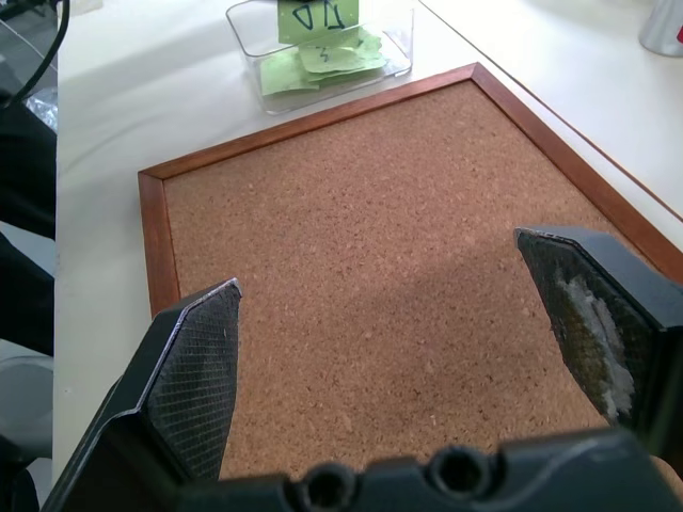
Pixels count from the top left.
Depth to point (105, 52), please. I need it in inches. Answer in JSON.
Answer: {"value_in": 17.4}
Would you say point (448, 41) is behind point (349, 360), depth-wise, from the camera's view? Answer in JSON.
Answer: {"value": true}
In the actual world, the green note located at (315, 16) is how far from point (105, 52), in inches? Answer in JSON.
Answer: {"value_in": 9.5}
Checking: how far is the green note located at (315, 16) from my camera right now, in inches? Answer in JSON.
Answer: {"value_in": 14.3}
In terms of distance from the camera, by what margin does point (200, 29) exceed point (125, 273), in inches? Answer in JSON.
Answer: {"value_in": 7.2}
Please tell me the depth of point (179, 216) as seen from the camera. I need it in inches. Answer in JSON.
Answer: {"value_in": 11.3}
